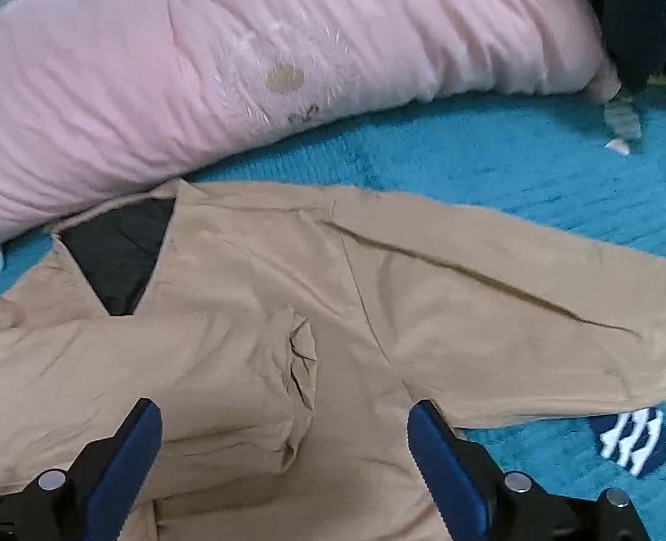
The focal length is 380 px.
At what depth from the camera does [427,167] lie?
15.03 inches

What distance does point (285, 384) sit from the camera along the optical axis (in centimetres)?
26.4

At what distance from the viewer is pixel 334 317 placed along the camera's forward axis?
0.286 m

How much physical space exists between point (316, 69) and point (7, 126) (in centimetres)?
33.1

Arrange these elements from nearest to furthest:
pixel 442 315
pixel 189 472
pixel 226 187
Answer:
pixel 189 472, pixel 442 315, pixel 226 187

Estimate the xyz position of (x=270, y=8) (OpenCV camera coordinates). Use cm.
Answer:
(-4.7, -24.1, 28.7)

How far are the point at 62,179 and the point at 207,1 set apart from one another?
238mm

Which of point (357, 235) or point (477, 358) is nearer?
point (477, 358)

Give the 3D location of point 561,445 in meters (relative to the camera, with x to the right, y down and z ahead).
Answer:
(0.180, 0.126, 0.234)

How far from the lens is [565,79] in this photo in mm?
360

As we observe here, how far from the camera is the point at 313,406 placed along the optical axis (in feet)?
0.825

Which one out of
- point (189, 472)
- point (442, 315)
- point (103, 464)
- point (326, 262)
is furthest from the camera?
point (326, 262)

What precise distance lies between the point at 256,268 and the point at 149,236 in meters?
0.118

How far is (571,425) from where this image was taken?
0.240m

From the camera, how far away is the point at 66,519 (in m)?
0.053

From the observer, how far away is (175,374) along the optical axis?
0.899 ft

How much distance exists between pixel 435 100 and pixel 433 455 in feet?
1.452

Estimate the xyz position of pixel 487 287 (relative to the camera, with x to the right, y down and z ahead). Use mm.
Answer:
(119, 11, 277)

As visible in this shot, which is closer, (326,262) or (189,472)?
(189,472)

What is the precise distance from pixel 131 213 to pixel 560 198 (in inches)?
17.41

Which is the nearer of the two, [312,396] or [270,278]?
[312,396]

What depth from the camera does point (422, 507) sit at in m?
0.209

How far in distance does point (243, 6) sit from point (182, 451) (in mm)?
377
